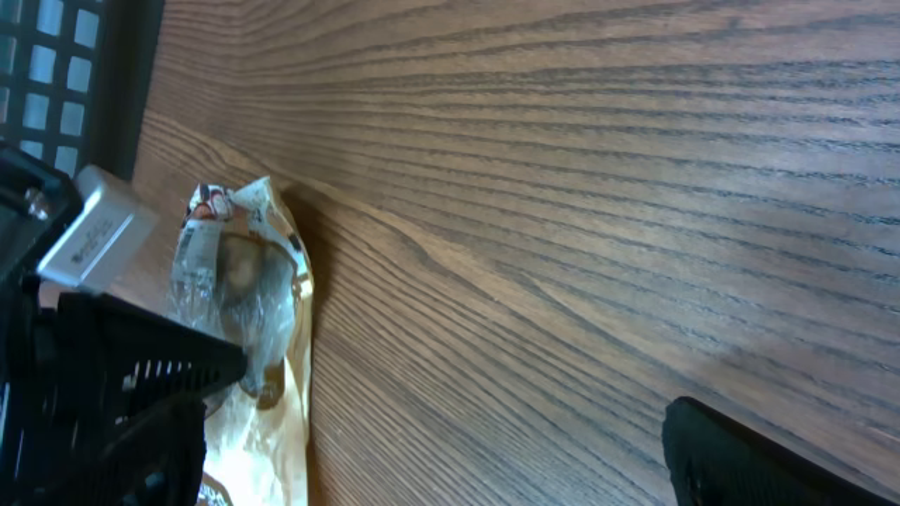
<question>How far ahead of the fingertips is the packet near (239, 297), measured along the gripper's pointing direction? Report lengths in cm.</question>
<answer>approximately 14.6 cm</answer>
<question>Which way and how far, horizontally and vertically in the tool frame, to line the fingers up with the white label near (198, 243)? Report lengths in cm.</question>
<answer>left: 14.3 cm and down: 3.4 cm</answer>
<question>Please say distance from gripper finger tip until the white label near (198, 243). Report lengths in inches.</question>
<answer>approximately 8.8 in</answer>
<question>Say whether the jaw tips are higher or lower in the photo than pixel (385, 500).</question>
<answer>higher</answer>
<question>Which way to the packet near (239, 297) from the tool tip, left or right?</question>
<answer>left</answer>
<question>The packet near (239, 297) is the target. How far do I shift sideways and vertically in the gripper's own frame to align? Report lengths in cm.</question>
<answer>left: 11.5 cm and down: 5.7 cm</answer>
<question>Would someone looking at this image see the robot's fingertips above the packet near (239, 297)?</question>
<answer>no</answer>
